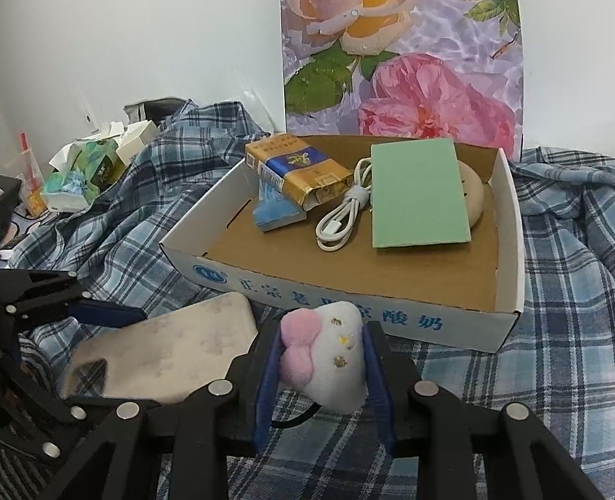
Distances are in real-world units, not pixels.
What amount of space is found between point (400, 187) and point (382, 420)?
17.9 centimetres

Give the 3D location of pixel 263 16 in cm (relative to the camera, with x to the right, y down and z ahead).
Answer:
(-7.3, -36.6, 38.5)

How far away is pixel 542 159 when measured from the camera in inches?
9.84

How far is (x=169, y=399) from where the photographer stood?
148mm

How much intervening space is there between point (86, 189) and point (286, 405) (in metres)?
0.441

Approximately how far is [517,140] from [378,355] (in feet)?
0.931

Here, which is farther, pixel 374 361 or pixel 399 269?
pixel 399 269

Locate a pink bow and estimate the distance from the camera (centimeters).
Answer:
(300,365), 10.2 centimeters

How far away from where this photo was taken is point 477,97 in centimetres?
25.4

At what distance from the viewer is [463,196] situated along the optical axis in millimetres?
200

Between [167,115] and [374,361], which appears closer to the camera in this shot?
[374,361]

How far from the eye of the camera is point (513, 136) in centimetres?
24.9

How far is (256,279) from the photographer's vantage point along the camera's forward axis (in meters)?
0.183

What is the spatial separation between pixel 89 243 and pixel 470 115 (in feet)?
1.468

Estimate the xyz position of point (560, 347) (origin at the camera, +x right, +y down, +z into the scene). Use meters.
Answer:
(0.145, 0.057, 0.129)

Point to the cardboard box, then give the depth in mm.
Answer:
(508,266), 156 mm

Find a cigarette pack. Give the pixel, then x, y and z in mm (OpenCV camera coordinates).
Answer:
(295, 169), at (-10, -63, 240)

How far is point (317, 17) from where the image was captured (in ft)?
1.009

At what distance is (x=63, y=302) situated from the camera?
0.160 meters

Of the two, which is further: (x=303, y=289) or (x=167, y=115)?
(x=167, y=115)
